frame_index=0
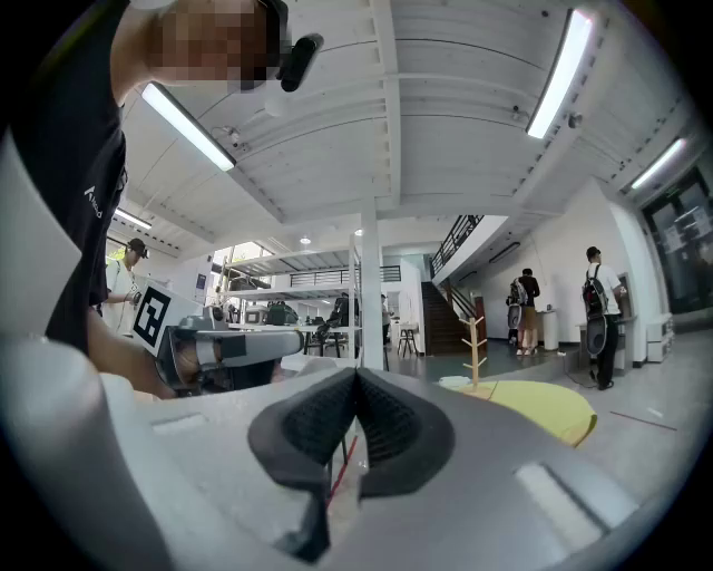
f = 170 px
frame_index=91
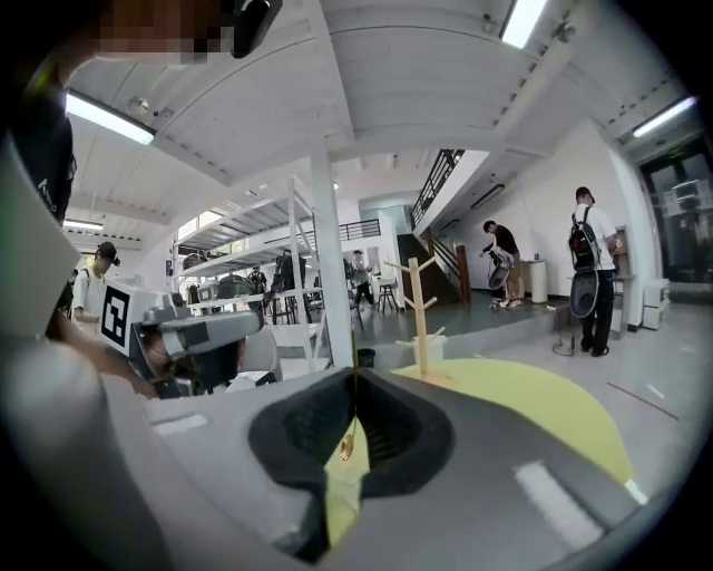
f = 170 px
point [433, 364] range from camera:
0.5 metres
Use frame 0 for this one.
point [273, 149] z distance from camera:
1.6 metres
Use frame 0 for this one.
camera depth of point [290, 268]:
2.5 metres
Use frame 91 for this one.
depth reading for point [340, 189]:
7.3 metres
